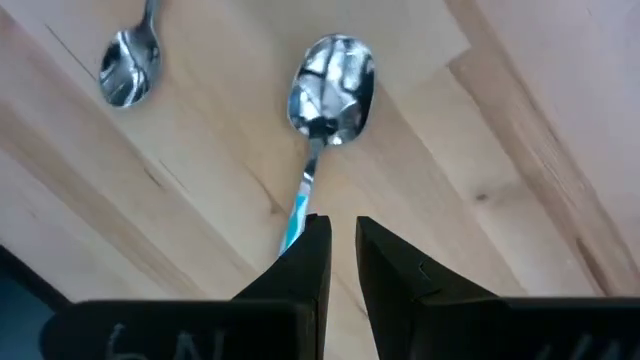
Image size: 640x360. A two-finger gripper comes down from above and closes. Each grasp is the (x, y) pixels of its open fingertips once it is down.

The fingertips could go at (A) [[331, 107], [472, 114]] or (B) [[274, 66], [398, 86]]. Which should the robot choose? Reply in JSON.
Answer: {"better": "B", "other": "finger_hits_object"}

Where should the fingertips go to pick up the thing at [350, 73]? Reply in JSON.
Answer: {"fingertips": [[252, 100], [405, 125]]}

